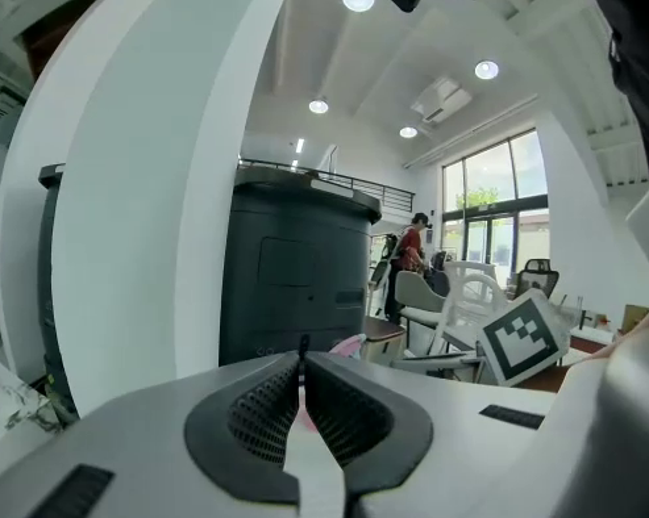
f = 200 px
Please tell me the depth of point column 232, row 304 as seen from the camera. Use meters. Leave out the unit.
0.48

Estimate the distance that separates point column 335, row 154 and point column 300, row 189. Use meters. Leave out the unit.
6.43

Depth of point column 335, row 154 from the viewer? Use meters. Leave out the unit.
6.04

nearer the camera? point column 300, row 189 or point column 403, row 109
point column 300, row 189

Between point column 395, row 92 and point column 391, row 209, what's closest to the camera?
point column 395, row 92

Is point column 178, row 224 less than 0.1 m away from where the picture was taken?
No.

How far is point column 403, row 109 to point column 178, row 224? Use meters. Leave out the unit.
7.09

